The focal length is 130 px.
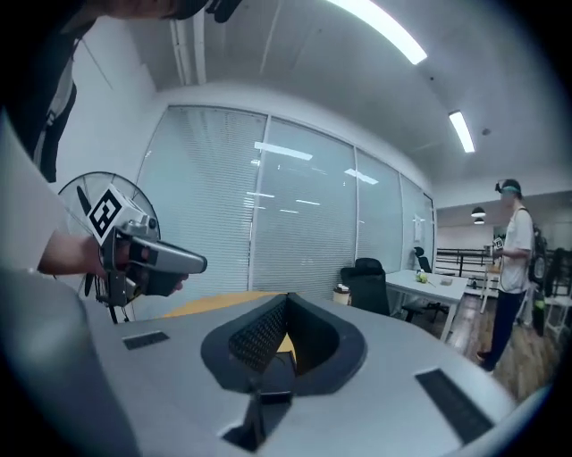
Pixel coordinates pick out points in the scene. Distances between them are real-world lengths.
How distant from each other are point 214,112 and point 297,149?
2.968ft

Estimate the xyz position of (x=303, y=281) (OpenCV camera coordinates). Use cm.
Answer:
(14.4, 48.6, 115.4)

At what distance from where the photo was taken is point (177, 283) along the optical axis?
0.536 feet

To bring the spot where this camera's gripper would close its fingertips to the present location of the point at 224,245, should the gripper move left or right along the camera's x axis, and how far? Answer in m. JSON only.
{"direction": "left", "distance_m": 0.472}

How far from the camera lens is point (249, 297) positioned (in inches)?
32.43

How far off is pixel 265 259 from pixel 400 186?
2.30 metres

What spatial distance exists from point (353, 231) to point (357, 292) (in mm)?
615

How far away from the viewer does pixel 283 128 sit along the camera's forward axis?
46.11 inches

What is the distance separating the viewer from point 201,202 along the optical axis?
934mm

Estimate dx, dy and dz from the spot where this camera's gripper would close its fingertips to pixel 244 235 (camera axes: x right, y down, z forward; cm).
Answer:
(-32.8, 0.9, 92.2)

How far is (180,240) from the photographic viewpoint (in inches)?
34.07

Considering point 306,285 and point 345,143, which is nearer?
point 306,285

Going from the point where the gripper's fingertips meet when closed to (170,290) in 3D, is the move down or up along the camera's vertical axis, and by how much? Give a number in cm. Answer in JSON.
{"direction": "down", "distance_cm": 4.7}

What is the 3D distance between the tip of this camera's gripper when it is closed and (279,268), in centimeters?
103.1

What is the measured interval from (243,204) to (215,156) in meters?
0.48

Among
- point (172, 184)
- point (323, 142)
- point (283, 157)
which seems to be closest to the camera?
point (172, 184)

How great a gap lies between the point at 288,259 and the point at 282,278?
0.571ft

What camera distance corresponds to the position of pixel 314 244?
1.20 meters

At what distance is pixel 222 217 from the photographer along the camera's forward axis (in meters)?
0.98

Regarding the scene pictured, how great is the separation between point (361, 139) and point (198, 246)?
2.23 m

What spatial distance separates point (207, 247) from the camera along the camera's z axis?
93.5 centimetres

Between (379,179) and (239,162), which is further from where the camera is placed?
(379,179)

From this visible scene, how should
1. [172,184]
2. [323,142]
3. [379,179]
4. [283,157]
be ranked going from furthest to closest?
[379,179]
[323,142]
[283,157]
[172,184]

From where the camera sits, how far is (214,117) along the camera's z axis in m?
0.97

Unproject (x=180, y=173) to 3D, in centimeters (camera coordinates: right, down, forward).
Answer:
(-86.5, -43.5, 88.0)

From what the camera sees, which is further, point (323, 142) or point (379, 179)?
point (379, 179)

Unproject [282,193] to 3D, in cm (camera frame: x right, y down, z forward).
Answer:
(-3.8, -29.3, 113.7)
